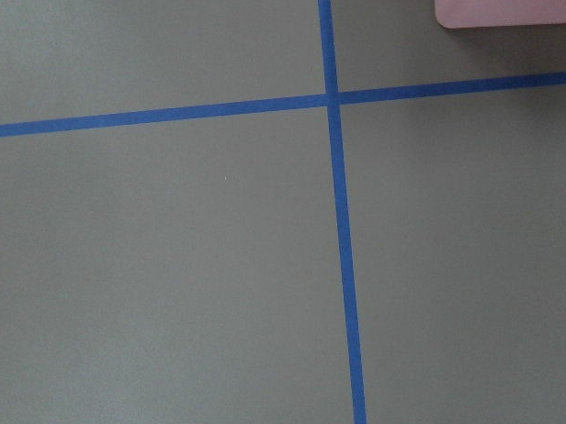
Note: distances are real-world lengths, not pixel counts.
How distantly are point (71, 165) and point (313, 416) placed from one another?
0.937 feet

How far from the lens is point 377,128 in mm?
338

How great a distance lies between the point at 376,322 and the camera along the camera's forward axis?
1.138 ft

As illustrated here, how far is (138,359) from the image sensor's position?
0.35 m

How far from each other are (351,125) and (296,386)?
218mm

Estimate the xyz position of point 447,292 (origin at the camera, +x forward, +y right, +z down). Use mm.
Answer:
(344, 132, 65)

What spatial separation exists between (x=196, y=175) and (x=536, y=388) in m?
0.33

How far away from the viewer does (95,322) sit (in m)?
0.35

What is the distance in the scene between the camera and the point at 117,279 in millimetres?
351

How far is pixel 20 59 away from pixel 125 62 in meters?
0.09

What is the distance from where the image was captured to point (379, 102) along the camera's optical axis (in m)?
0.34

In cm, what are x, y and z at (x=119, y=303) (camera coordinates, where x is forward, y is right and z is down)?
(35.2, -13.4, 7.5)

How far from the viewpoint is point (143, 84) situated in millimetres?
342

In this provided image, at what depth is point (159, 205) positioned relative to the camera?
347 millimetres

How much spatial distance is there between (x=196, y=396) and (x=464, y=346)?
0.22 m

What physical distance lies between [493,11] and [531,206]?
151mm

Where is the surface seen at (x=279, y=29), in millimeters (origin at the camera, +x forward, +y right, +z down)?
(336, -3, -143)

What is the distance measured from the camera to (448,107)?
336 millimetres
